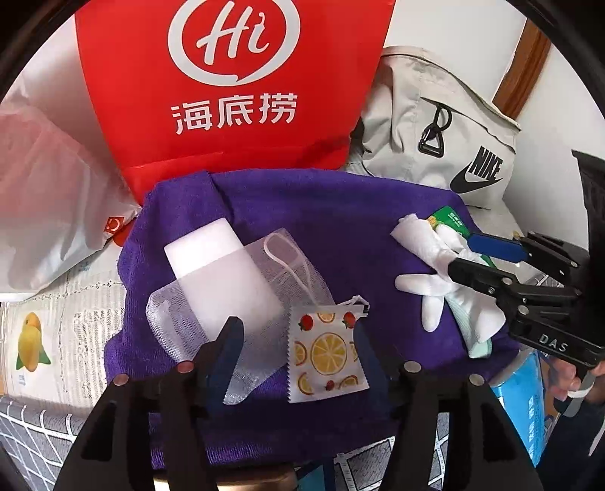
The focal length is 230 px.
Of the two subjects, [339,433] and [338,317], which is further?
[338,317]

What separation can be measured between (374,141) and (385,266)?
0.148 meters

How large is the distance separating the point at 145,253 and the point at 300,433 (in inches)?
6.17

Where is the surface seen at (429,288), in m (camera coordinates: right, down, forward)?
(0.115, 0.023, 0.180)

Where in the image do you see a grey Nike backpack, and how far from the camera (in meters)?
(453, 143), 0.196 meters

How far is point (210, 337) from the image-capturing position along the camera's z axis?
12.1 centimetres

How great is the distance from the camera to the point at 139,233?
0.469 feet

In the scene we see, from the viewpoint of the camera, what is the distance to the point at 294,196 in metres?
0.207

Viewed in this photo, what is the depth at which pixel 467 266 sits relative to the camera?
13.0cm

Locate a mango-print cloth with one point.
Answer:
(30, 335)

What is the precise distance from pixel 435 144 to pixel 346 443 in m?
0.282

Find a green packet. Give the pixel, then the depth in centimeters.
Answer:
(449,219), 21.9 centimeters

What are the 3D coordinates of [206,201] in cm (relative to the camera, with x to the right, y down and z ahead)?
(-7.6, -5.0, 17.6)

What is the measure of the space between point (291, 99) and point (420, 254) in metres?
0.172

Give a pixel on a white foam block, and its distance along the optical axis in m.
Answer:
[223, 272], 0.138 m

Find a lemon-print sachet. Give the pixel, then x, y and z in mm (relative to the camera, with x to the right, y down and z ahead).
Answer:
(324, 351), at (17, 58, 144)

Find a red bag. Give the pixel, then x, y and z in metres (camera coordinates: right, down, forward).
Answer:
(226, 94), at (-0.051, -0.120, 0.128)

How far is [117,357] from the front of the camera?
100 millimetres

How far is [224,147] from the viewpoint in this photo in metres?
0.170

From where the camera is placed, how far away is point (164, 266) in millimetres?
151

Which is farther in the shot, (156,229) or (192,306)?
(156,229)

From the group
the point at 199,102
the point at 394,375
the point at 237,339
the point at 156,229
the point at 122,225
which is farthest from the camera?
the point at 122,225

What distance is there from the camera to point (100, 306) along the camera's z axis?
14.5 centimetres
